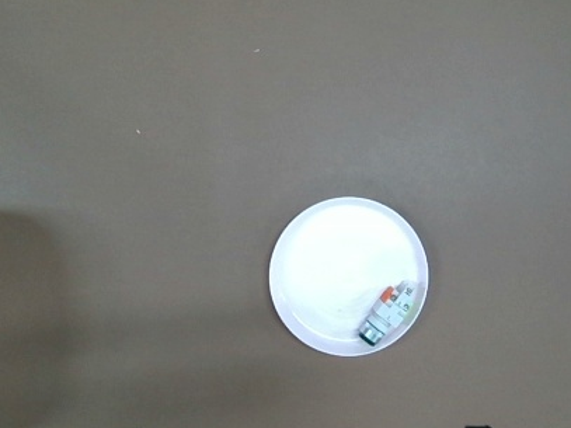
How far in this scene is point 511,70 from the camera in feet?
2.074

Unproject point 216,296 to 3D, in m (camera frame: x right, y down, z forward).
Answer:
(-0.080, 0.098, 0.648)

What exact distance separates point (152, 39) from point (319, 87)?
0.202 m

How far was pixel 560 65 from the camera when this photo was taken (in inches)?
24.75

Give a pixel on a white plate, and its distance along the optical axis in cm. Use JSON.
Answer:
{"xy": [324, 270], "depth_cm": 63.7}

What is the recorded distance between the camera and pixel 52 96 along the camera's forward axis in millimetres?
664

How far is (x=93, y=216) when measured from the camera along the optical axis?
2.161 feet

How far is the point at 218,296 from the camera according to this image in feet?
2.126

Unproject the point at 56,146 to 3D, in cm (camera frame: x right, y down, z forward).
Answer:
(-26.4, -7.7, 66.3)

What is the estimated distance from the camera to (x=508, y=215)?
2.063 ft

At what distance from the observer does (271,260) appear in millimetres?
645

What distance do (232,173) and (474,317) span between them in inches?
13.25

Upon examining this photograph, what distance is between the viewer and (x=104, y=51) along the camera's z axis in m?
0.662

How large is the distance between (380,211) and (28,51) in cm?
44.8

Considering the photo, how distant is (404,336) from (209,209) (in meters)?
0.275
